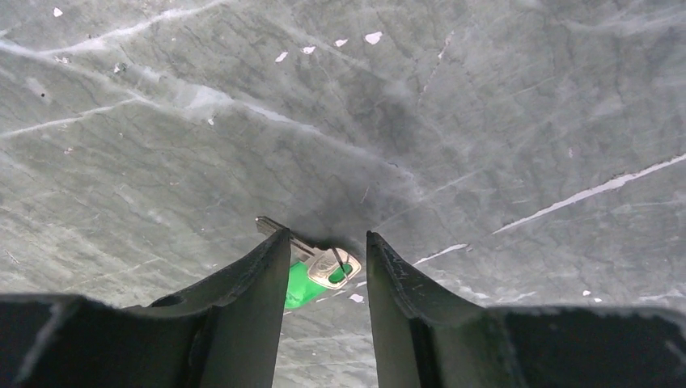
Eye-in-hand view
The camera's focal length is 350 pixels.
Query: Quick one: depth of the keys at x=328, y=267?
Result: approximately 161mm
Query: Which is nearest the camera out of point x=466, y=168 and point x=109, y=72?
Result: point x=109, y=72
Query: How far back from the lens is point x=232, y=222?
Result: approximately 153mm
